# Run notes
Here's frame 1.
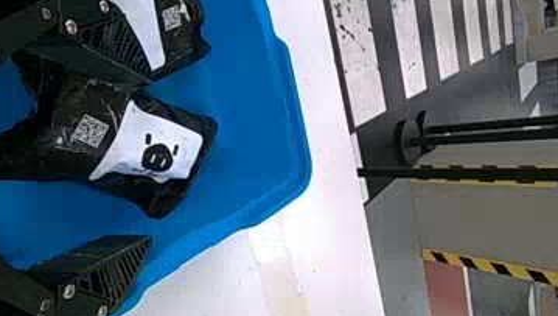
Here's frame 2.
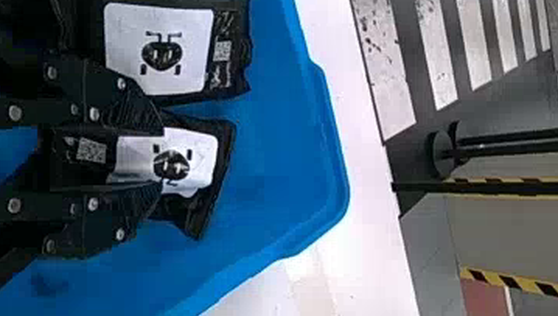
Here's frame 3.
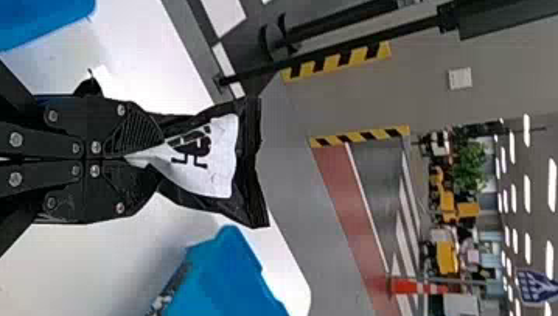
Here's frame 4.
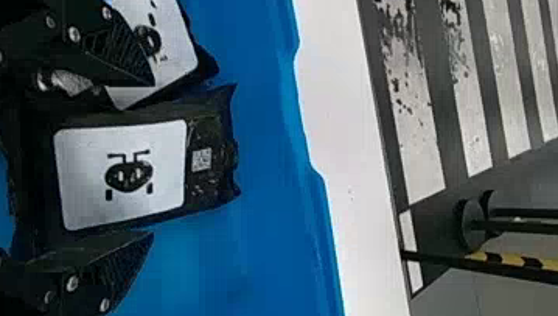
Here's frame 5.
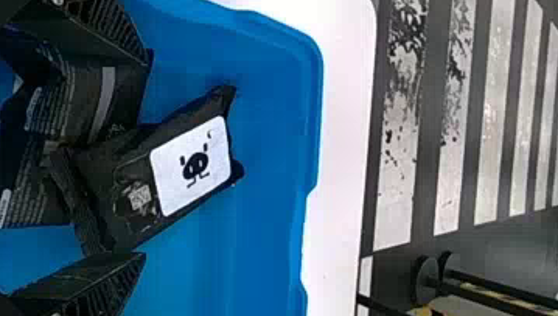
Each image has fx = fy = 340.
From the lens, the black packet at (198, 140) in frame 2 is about 0.2 m away.
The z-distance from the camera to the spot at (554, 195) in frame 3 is 6.3 m.
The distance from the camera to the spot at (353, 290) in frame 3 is 3.6 m.
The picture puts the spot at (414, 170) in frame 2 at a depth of 2.1 m.
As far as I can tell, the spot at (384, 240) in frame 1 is 2.1 m from the camera.
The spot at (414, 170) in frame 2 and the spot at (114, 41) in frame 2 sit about 2.1 m from each other.
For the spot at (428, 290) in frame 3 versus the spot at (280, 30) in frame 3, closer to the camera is the spot at (280, 30) in frame 3.
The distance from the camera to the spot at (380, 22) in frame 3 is 2.5 m.
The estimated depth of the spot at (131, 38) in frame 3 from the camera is 0.5 m.
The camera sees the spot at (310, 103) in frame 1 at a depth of 0.4 m.
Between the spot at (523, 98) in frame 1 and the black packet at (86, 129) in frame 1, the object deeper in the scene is the spot at (523, 98) in frame 1.
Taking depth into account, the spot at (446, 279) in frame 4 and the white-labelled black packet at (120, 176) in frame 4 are 2.1 m apart.
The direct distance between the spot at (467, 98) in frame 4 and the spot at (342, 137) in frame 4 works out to 2.3 m.
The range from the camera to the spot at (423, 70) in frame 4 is 2.0 m.
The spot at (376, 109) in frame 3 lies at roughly 2.5 m from the camera.
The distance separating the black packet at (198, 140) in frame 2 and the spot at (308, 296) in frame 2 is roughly 0.2 m.
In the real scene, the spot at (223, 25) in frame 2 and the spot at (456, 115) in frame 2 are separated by 2.7 m, point to point.
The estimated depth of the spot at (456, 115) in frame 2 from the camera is 2.6 m.
